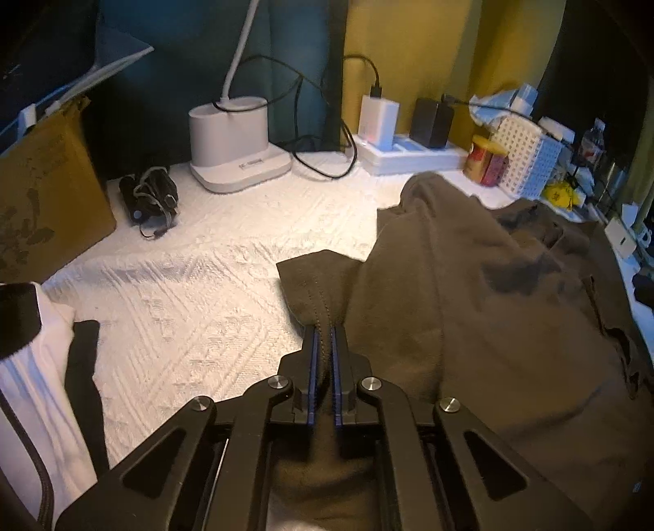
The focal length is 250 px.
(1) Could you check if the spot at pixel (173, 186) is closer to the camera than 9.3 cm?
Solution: No.
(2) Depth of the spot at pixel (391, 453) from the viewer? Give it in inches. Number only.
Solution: 1.8
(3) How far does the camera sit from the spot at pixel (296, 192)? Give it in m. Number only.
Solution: 0.229
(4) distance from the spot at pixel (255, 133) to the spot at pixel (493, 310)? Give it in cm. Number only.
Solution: 28.2
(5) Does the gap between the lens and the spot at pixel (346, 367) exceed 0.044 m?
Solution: Yes.
